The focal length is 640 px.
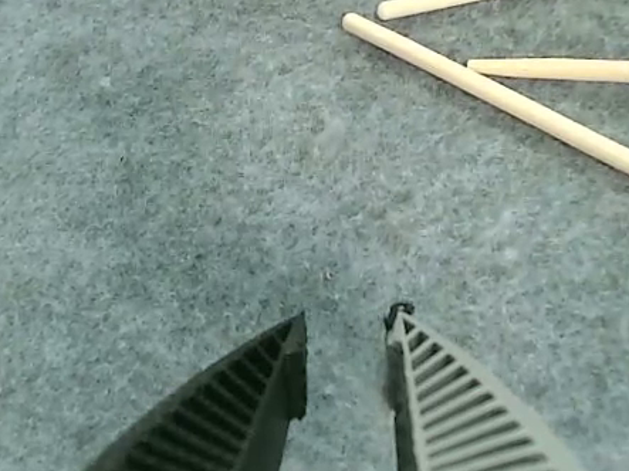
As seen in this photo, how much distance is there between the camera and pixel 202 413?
0.103 metres

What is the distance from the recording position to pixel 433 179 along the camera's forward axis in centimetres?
17.2

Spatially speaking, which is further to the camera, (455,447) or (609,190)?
(609,190)

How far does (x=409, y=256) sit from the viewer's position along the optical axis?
167 mm

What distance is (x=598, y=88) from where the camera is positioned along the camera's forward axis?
0.550ft

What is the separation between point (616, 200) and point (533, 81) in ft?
0.129

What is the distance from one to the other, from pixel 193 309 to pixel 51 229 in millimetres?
55

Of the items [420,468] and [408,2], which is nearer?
[420,468]

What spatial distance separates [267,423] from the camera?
0.352 ft

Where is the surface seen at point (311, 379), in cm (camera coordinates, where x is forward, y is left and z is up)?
(16.4, 0.1, -3.7)

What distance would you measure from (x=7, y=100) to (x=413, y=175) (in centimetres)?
13.9

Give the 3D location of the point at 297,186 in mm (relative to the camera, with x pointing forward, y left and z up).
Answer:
(181, 5, 14)

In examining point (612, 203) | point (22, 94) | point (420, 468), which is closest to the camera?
point (420, 468)

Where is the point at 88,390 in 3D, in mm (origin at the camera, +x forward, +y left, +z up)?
(177, 62, -43)

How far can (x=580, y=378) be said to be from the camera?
0.488ft

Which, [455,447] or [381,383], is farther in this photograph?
[381,383]

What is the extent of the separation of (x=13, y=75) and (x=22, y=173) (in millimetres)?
38

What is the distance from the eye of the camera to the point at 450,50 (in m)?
0.182

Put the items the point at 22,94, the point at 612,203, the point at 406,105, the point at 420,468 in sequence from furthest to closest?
1. the point at 22,94
2. the point at 406,105
3. the point at 612,203
4. the point at 420,468

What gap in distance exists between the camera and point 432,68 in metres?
0.178

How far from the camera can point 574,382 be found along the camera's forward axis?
149 millimetres
